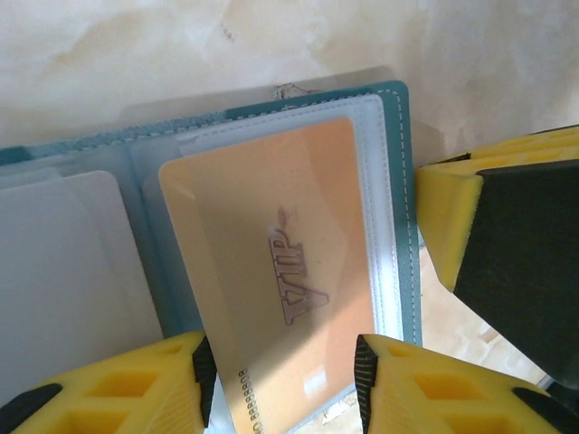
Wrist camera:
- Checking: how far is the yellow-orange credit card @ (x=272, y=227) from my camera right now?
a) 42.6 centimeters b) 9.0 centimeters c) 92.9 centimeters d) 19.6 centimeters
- b
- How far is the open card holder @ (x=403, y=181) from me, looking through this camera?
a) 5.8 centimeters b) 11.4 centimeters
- b
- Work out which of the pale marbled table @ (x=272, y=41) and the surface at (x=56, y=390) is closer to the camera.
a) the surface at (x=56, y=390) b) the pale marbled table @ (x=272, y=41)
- a
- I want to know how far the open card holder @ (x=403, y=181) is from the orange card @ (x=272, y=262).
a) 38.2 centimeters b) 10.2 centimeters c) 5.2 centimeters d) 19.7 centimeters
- c
